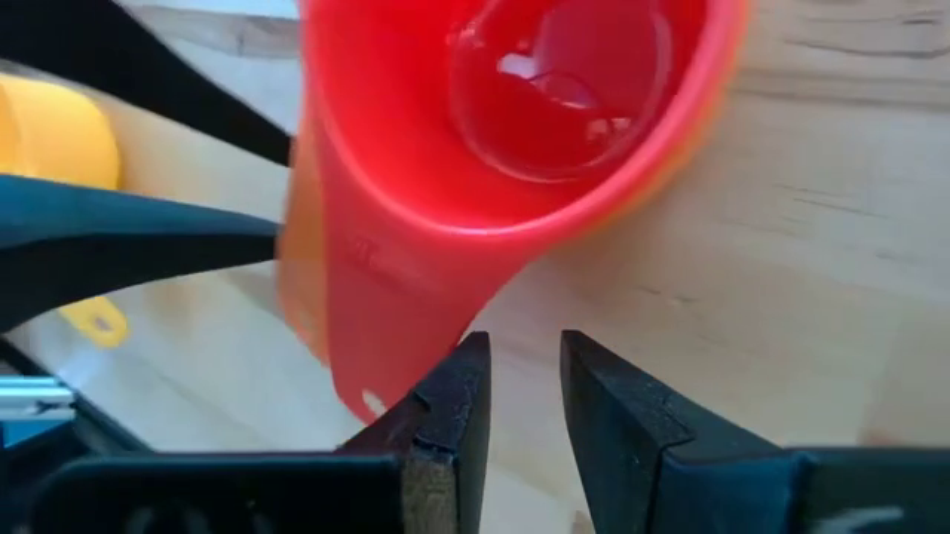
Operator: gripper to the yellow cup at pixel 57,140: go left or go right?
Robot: Left.
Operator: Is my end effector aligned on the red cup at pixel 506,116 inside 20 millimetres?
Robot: No.
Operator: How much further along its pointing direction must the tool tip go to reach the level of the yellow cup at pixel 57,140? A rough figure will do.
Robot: About 125 millimetres.
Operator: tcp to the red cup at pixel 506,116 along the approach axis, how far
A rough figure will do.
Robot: About 43 millimetres.
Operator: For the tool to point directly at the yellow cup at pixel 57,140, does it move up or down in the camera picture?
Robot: Up.
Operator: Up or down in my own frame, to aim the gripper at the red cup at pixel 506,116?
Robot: Up.
